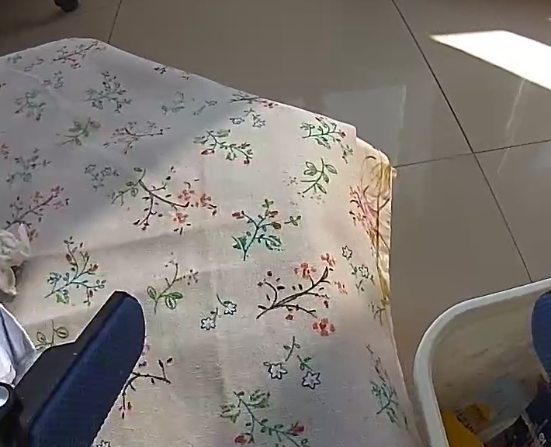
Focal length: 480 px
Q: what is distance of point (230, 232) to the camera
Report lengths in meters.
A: Roughly 0.290 meters from the viewpoint.
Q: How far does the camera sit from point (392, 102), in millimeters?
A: Roughly 705 millimeters from the viewpoint.
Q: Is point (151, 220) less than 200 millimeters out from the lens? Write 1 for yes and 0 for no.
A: 0
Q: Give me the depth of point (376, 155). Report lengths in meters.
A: 0.400 meters from the camera.
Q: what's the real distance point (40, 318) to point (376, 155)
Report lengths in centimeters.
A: That's roughly 29.3 centimeters.
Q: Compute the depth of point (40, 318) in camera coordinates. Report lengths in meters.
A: 0.277 meters or so.
